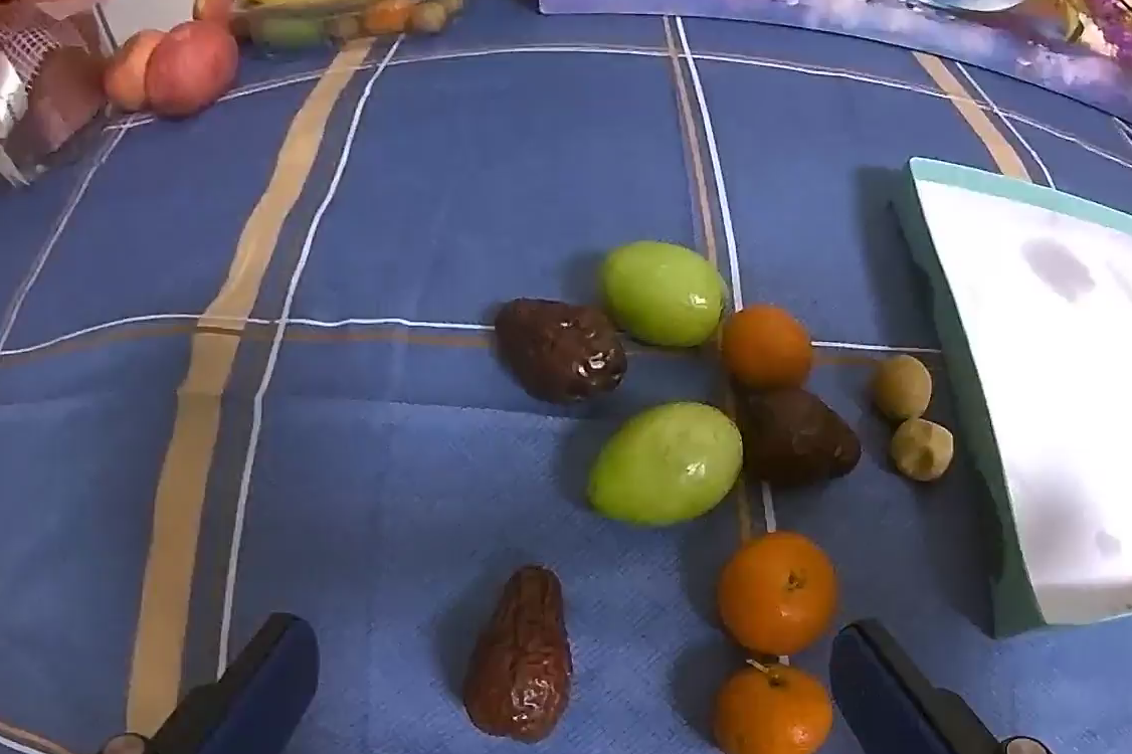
right or left: where does the wrinkled dark brown avocado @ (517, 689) have to go to get to the orange @ (779, 584)?
Answer:
Right
Is the wrinkled dark brown avocado narrow enough for gripper fingers that max out at 4.3 cm? Yes or no?
Answer:
Yes
